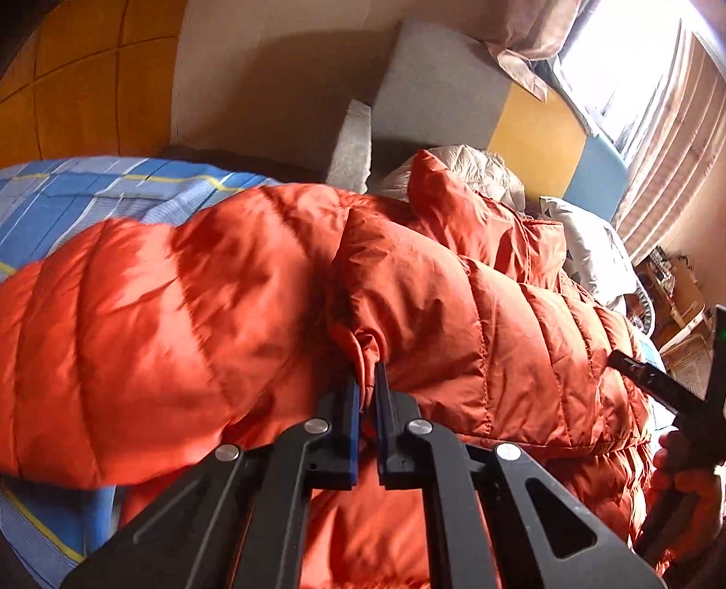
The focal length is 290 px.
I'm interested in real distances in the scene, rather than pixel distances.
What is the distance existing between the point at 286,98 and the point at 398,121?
0.56 meters

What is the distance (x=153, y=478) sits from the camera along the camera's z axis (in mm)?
67

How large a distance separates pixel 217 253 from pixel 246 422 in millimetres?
91

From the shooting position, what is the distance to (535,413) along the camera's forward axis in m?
0.11

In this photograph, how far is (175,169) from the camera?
23.4 cm

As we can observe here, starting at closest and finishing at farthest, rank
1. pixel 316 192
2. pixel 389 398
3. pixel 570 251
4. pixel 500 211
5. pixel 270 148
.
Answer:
pixel 389 398 < pixel 316 192 < pixel 500 211 < pixel 570 251 < pixel 270 148

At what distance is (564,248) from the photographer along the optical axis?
0.28 meters

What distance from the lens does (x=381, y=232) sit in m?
0.14

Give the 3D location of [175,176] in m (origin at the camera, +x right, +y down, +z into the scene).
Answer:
(-0.190, -0.122, 0.226)

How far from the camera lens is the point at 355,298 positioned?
12.0 centimetres

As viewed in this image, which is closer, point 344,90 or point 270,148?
point 344,90

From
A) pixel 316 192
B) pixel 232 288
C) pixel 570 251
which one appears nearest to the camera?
pixel 232 288

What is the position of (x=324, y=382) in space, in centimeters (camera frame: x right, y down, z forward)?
(-1.7, 3.9, 12.0)

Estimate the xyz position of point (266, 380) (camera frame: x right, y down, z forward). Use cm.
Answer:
(-4.1, 3.6, 11.3)

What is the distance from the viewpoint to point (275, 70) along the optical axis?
0.84 meters

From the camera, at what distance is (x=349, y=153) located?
1.369 feet

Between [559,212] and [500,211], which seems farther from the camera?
[559,212]

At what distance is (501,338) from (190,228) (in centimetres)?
19.1

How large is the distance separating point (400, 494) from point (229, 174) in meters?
0.30

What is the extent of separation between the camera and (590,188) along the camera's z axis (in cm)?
79.0

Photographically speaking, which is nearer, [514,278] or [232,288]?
[232,288]

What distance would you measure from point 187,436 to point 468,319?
12.9 centimetres

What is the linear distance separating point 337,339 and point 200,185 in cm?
20.4
